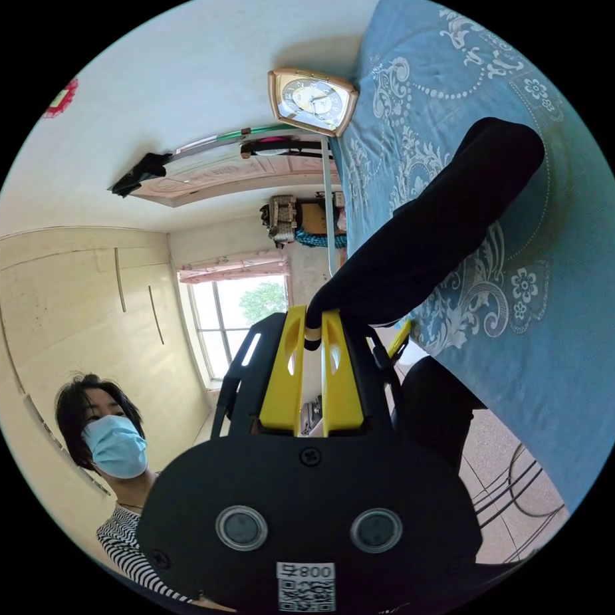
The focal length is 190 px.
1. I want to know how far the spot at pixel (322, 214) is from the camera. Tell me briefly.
Depth: 244 centimetres.
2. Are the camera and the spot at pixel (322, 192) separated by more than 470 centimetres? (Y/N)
N
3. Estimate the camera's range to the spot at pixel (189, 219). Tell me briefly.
Maybe 271 centimetres.
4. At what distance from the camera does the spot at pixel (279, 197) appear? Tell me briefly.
The spot at pixel (279, 197) sits about 228 centimetres away.
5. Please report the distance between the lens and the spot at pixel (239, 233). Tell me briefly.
324 centimetres.
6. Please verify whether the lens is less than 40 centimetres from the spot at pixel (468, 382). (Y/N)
Y
